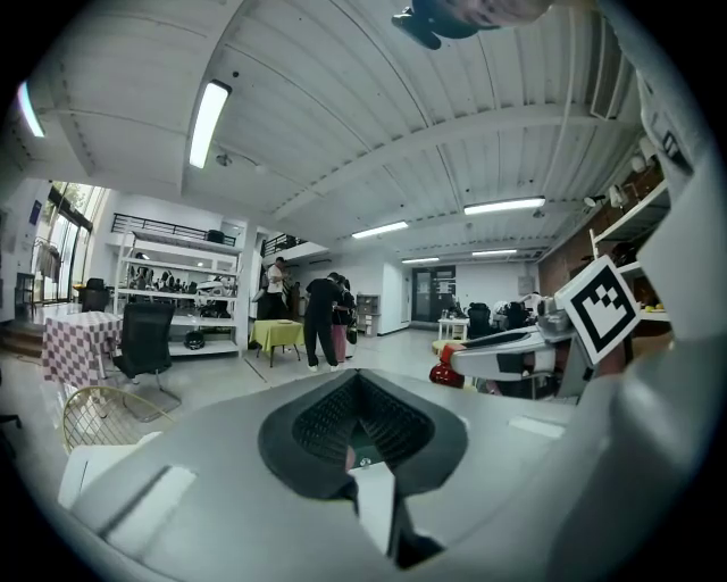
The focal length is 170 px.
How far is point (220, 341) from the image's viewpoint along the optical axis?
102.31 inches

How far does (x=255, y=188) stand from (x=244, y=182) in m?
0.214

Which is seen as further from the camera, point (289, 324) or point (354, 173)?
point (289, 324)

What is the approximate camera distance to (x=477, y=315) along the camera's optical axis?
365.5cm

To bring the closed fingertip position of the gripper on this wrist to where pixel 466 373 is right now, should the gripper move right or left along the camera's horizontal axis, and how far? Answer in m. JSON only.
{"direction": "right", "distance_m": 0.111}

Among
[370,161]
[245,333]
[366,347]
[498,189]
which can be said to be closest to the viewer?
[370,161]

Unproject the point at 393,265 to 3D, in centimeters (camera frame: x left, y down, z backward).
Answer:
(-123.7, -76.0, -587.2)

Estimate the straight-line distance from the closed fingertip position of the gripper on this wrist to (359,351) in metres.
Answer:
3.754

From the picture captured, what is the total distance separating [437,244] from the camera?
4.930 meters

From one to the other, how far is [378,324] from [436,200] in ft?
12.613

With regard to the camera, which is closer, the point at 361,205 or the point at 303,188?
the point at 303,188

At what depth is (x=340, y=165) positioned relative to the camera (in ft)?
6.752

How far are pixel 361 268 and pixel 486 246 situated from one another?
13.034 ft

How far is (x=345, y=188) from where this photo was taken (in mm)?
2578

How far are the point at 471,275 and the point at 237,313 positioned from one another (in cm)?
707.4

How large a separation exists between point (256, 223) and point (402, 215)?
3.081m

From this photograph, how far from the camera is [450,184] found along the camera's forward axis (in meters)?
2.233

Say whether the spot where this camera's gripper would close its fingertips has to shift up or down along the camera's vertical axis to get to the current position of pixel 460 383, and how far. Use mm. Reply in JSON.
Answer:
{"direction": "down", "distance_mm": 62}

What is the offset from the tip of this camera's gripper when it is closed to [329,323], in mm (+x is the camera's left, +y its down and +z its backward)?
(425, 485, -2377)

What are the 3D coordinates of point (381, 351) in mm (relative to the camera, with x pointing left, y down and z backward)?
(-516, 1458, -3693)

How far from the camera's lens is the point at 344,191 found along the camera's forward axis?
2.674 metres

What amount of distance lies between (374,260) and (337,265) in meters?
1.433

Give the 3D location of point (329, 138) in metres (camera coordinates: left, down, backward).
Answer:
(0.324, -1.723, -1.595)

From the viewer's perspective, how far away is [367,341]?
14.790 ft

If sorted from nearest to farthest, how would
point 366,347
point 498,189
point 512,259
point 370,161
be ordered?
point 370,161 < point 498,189 < point 366,347 < point 512,259

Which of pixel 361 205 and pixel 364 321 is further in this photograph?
pixel 364 321

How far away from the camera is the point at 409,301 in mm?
6683
